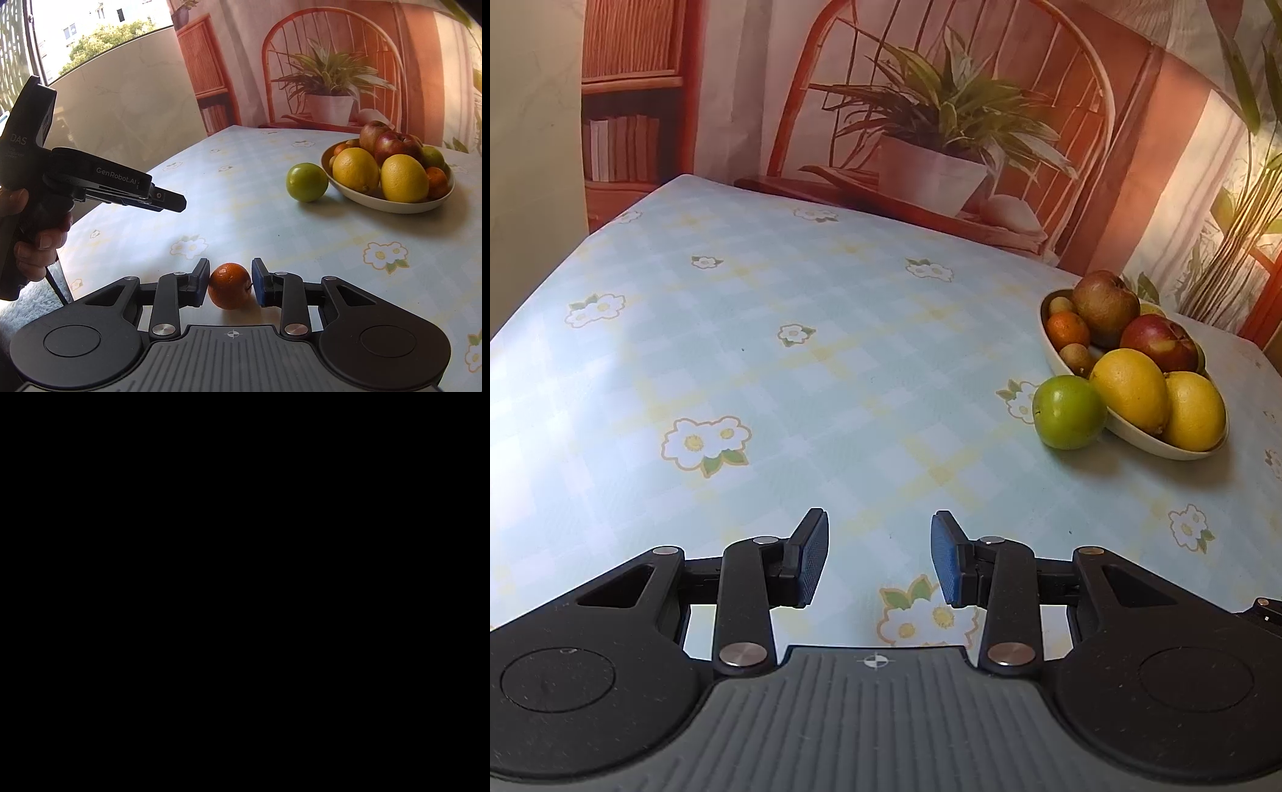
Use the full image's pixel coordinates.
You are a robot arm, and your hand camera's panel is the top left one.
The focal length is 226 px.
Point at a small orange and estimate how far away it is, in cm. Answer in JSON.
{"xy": [230, 285], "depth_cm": 12.6}
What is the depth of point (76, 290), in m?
0.23
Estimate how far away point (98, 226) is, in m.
0.35
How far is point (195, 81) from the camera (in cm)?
74.4
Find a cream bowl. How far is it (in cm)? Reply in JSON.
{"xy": [401, 206], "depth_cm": 17.2}
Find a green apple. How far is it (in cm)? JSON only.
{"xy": [307, 181], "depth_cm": 23.7}
